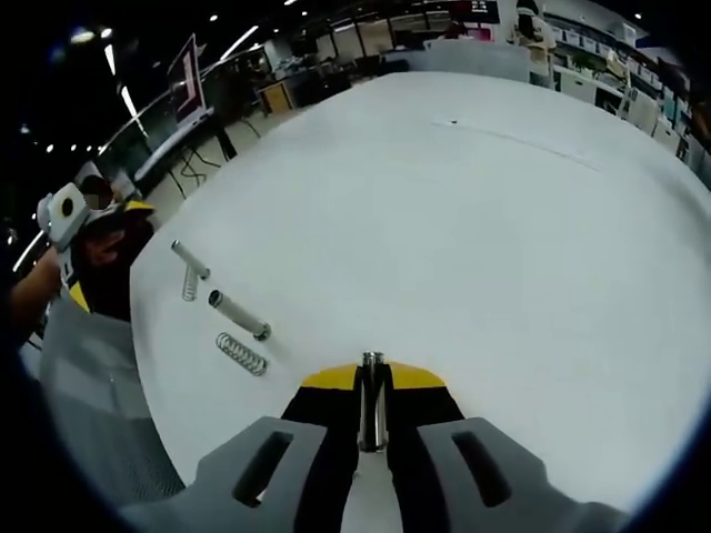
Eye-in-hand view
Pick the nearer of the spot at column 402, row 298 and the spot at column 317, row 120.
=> the spot at column 402, row 298
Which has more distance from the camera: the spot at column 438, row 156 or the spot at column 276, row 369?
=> the spot at column 438, row 156
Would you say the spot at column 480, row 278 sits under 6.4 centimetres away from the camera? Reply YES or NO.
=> NO
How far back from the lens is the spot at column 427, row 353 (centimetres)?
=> 13.6 centimetres
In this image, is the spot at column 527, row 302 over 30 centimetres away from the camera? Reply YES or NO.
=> NO
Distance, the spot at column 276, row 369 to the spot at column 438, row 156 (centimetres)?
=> 29.0 centimetres
